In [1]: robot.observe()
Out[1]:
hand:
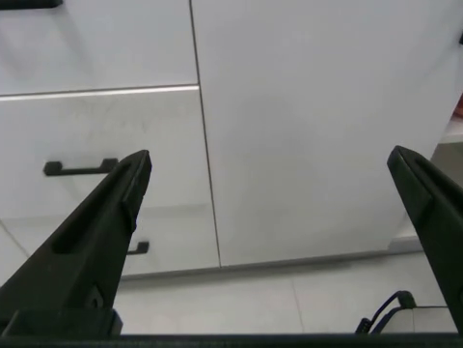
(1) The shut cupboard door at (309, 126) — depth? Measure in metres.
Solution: The depth is 0.469 m.
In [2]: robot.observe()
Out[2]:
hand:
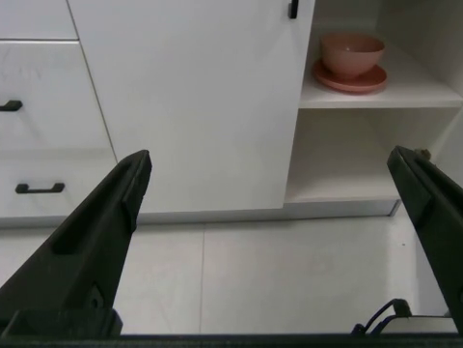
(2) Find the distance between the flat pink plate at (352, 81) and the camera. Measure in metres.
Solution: It's roughly 0.691 m from the lens.
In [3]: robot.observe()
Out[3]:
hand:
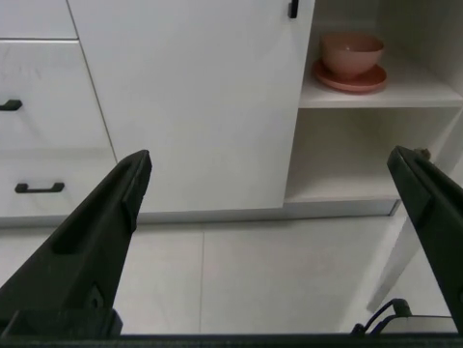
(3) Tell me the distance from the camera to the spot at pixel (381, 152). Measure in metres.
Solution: 0.943 m or so.
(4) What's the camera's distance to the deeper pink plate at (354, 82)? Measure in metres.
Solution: It's 0.685 m away.
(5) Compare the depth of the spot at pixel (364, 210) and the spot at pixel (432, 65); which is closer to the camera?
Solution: The nearer one is the spot at pixel (432, 65).
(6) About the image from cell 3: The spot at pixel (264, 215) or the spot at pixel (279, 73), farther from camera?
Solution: The spot at pixel (264, 215) is the more distant one.
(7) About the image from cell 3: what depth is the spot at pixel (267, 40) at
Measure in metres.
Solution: It's about 0.555 m away.
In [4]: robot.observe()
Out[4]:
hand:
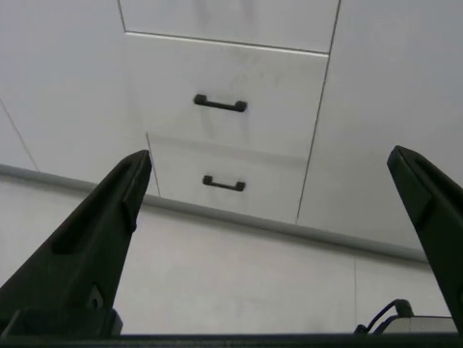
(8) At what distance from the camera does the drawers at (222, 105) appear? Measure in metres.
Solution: Close to 0.601 m.
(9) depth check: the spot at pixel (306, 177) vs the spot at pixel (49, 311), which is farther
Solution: The spot at pixel (306, 177), it's more distant.
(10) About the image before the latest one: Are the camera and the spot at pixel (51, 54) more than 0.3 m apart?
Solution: Yes
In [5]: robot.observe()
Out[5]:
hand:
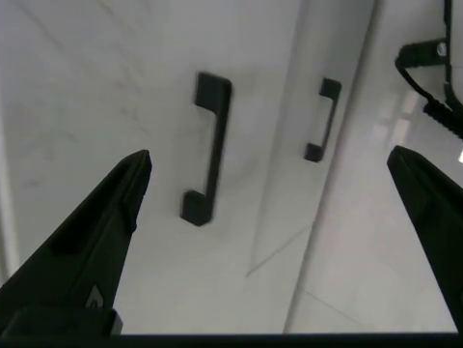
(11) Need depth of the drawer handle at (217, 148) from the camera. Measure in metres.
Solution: Depth: 0.218 m.
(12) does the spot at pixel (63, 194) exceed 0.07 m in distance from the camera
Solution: Yes
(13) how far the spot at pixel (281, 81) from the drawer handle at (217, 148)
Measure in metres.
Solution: Best guess: 0.096 m.
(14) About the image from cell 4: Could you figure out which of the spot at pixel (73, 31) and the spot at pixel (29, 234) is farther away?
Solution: The spot at pixel (29, 234) is further away.
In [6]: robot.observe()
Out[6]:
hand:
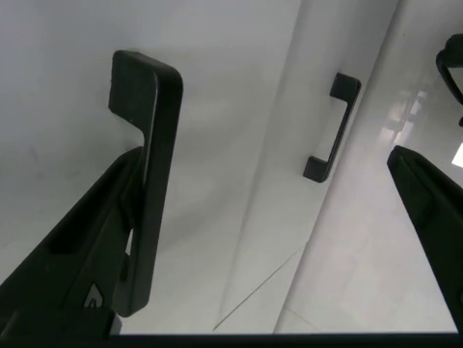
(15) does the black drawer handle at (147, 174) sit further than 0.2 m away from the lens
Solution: No
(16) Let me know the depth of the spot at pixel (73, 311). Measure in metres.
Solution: I'd say 0.066 m.
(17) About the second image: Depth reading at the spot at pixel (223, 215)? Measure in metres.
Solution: I'd estimate 0.898 m.
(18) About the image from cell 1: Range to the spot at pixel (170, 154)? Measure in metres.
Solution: About 0.482 m from the camera.
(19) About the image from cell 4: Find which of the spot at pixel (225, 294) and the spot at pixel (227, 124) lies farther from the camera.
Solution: It would be the spot at pixel (225, 294).
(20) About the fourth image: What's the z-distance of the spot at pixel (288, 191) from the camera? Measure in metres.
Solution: Close to 0.723 m.
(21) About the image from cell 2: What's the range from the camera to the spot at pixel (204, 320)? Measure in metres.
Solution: It's about 0.718 m away.
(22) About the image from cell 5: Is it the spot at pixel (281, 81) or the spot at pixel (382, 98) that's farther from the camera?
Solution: The farther one is the spot at pixel (382, 98).
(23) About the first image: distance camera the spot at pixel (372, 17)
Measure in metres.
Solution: About 0.375 m from the camera.
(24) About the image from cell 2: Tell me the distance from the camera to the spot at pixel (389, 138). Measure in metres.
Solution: Around 0.935 m.
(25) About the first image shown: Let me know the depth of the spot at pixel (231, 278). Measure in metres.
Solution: Maybe 0.774 m.
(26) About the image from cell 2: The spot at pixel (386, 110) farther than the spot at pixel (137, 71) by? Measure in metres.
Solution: Approximately 0.375 m.
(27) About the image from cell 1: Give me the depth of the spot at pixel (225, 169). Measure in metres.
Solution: About 0.510 m from the camera.
